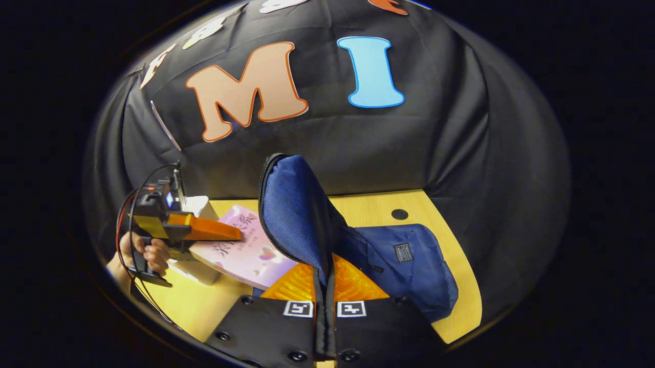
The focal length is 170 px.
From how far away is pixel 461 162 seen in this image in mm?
439

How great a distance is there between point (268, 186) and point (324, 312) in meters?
0.102

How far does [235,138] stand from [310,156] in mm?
272

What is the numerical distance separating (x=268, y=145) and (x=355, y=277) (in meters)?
0.498

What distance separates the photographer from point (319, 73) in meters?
0.328

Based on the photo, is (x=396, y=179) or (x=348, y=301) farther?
(x=396, y=179)

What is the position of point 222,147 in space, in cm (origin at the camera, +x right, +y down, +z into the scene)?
(-38.2, -17.0, 48.4)

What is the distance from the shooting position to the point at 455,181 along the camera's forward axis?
49.2 centimetres

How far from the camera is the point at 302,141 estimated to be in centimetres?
47.5

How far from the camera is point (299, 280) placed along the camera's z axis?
9.1 cm

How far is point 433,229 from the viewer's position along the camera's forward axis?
1.285 ft

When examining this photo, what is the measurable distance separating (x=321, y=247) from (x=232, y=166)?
0.582 meters

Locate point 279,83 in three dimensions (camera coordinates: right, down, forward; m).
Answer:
(-0.132, -0.330, 0.344)

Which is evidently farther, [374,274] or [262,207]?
[374,274]

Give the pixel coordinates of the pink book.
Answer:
(245, 250)

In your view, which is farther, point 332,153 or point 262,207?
point 332,153

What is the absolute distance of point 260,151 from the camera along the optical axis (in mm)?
499

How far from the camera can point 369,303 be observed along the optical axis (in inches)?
2.44

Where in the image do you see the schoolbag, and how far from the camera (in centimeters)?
(409, 260), 27.4 centimeters
